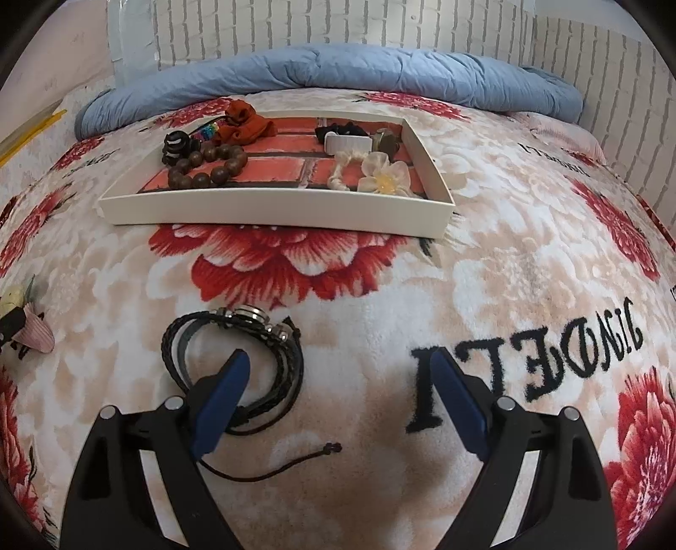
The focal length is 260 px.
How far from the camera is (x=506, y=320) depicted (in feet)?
0.488

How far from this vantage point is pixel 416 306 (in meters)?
0.156

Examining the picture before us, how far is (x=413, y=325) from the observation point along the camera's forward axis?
0.483 feet

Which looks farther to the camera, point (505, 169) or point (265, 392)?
point (505, 169)

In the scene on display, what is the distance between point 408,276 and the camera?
0.566ft

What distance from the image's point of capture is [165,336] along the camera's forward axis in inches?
4.46

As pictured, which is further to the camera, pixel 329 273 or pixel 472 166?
pixel 472 166

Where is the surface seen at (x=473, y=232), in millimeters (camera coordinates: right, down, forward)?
(119, -40, 207)

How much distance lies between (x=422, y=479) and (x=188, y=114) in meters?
0.759

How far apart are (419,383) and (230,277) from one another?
133 millimetres

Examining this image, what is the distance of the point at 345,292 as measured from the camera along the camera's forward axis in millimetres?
161

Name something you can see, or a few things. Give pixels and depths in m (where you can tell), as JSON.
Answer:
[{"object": "flower clip", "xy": [387, 178], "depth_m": 0.203}, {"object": "red scrunchie", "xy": [247, 123], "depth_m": 0.289}, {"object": "white tray", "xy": [275, 212], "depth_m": 0.183}, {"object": "wooden beads", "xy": [207, 167]}, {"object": "black braided bracelet", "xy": [284, 368]}]

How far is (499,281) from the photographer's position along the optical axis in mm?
170

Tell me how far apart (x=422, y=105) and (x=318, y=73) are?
0.313 meters

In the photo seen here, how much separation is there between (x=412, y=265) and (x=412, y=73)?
0.724 metres

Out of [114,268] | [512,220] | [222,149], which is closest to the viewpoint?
[114,268]

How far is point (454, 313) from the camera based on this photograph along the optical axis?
0.153 metres

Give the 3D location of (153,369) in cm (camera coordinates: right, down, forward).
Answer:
(-10.8, 5.3, 11.6)
